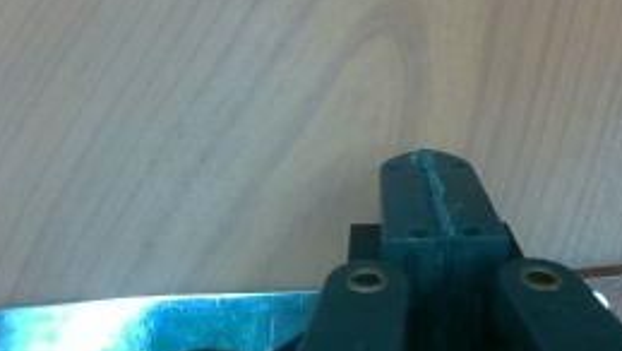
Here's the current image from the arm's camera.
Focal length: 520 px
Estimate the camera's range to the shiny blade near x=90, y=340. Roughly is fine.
110 mm
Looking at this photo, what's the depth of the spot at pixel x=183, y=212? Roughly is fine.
115 mm
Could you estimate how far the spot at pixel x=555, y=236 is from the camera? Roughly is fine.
110 mm
